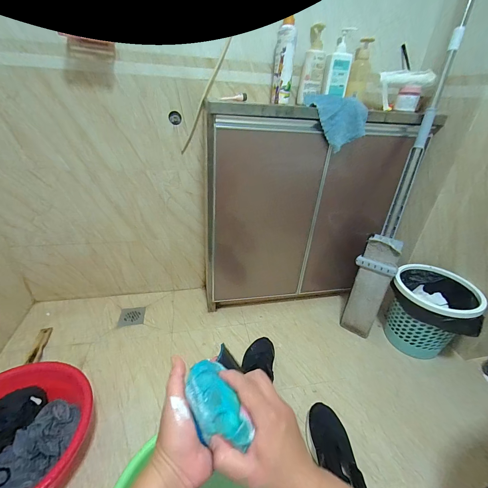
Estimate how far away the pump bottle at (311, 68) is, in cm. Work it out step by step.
Endpoints: (318, 22), (301, 104)
Real span ≈ 28.1 cm
Span in the image = √((318 − 301)² + (104 − 22)²) = 84 px
Focal length ≈ 260 px
Depth = focal length × real span ÷ span in the image = 260 × 28.1 ÷ 84 = 87.0 cm
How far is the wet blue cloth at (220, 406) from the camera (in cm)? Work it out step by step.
Endpoints: (197, 362), (242, 453)
Real span ≈ 12.1 cm
Span in the image = √((242 − 197)² + (453 − 362)²) = 102 px
Depth = focal length × real span ÷ span in the image = 260 × 12.1 ÷ 102 = 30.8 cm
